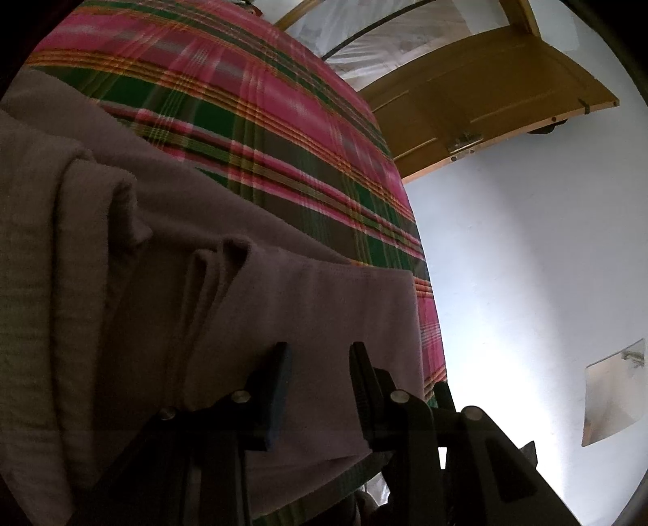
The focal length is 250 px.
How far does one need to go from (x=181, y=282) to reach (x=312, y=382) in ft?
0.283

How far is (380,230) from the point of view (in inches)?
12.03

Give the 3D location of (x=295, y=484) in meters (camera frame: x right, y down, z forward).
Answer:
(-0.015, 0.113, 0.105)

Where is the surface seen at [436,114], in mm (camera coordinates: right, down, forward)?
(577, -852, 945)

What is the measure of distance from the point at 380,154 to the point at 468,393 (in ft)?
3.669

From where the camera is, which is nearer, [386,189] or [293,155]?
[293,155]

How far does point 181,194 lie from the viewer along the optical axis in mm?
98

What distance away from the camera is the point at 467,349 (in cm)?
100.2

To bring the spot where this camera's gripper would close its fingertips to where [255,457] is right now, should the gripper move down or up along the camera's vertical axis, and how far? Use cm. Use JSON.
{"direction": "down", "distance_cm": 5.0}

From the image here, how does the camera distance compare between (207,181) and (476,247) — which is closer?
(207,181)

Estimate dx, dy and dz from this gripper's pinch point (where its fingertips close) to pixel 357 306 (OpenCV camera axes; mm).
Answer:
(24, -19, 37)

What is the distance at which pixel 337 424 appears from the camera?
0.438ft

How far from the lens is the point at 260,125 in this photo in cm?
18.7

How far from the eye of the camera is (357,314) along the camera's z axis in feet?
0.543

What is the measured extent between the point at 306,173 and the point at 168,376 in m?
0.202

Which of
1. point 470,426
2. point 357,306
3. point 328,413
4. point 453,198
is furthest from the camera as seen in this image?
point 453,198

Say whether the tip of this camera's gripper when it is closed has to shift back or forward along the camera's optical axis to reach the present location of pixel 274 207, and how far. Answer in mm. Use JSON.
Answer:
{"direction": "forward", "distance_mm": 44}

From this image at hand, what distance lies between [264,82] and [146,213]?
0.236m

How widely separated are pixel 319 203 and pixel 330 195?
0.026 metres

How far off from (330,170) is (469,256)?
1050 mm

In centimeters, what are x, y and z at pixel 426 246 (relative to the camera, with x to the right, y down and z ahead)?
(53.9, -18.8, 120.0)

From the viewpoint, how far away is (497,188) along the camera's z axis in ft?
3.053

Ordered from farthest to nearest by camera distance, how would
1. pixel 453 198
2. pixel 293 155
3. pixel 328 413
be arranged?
pixel 453 198
pixel 293 155
pixel 328 413

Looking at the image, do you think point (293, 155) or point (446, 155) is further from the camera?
point (446, 155)

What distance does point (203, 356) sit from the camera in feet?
0.300

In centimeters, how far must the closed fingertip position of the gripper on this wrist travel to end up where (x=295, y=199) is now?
12.3

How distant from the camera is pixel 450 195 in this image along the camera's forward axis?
1.115 metres
